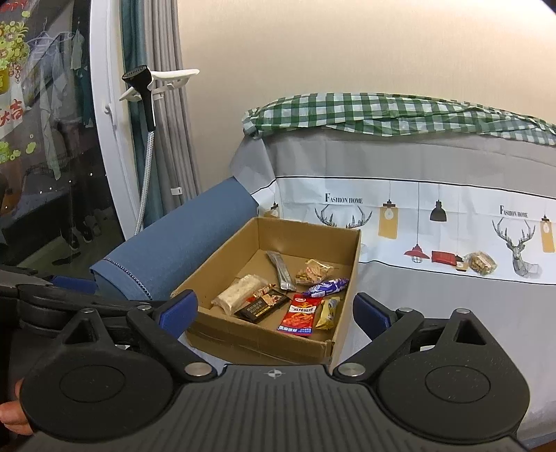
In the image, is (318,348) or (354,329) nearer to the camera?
(318,348)

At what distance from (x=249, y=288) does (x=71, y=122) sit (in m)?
1.431

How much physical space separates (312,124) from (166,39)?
2.676 ft

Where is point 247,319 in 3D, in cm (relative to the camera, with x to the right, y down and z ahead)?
(-5.4, 16.4, 47.4)

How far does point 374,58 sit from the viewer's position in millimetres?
750

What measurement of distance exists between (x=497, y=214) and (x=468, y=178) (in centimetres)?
14.9

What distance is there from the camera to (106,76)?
855 mm

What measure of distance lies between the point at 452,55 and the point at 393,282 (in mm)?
852

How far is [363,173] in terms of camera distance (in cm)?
78.5

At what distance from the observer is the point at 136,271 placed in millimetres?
442

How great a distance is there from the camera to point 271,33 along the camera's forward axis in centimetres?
83.7

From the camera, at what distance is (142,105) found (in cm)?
82.9

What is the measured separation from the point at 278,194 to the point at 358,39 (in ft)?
2.222

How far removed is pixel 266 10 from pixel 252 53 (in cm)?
21.5

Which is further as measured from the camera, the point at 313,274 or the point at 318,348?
the point at 313,274

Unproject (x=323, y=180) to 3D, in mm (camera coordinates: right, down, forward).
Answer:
(155, -170, 832)

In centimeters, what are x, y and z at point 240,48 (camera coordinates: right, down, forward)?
(-15.1, -79.1, 90.9)

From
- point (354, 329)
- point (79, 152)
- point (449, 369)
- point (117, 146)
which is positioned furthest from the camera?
point (79, 152)

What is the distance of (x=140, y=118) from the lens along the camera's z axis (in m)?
0.884

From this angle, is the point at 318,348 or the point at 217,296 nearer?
the point at 318,348

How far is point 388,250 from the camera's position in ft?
2.285

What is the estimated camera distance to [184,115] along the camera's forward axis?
3.598 ft

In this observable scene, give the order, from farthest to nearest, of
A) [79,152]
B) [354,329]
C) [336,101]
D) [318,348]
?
[79,152] → [336,101] → [354,329] → [318,348]
